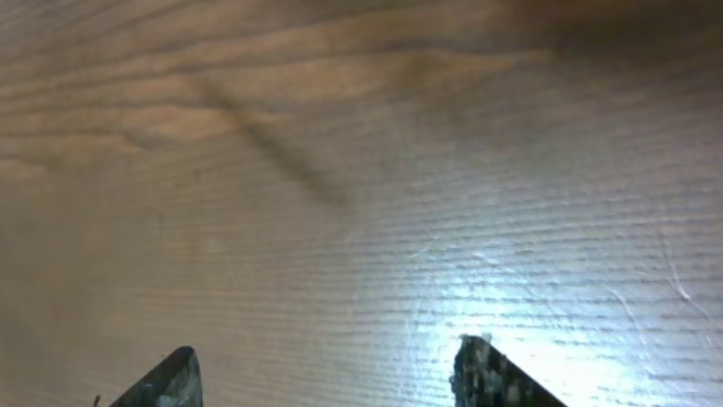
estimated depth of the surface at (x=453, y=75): 0.176 meters
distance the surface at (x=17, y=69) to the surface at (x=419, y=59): 0.258 meters
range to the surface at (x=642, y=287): 0.164 meters
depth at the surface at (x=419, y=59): 0.180 meters
